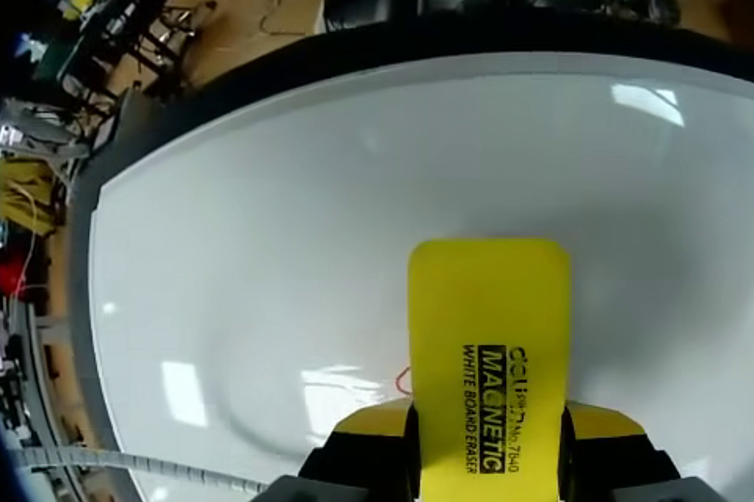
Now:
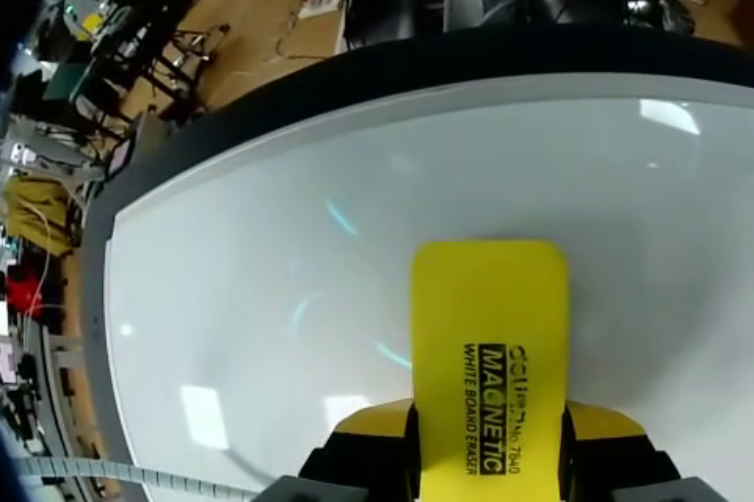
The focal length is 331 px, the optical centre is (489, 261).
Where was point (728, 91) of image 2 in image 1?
[648, 68]
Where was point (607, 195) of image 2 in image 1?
[496, 162]
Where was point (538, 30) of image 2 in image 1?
[460, 17]
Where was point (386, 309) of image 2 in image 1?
[306, 258]
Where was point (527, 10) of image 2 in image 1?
out of view
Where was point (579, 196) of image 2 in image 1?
[469, 163]
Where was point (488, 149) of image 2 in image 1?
[396, 124]
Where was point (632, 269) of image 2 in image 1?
[515, 228]
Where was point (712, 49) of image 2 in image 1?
[641, 29]
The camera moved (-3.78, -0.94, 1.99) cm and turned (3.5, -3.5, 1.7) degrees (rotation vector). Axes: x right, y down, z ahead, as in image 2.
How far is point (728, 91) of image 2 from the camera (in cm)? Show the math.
In image 1: (648, 68)
Lens distortion: too large to triangulate
Depth by eye ≈ 13.4 cm
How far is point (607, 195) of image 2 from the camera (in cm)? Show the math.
In image 1: (496, 162)
Lens distortion: small
With the camera's turn undone = (496, 162) rotated by (-3.5, 3.5, -1.7) degrees = (513, 183)
Disparity in x = 513 − 607 = -94 px
Pixels from centre = 513 − 489 = 24 px
Depth = (focal length × move right − pixels from centre × move ahead) ÷ disparity = (331 × (-3.78) − 24 × 1.99) ÷ (-94) = (-1251.18 − 47.76) ÷ (-94) = -1298.94 ÷ (-94) = 13.8 cm
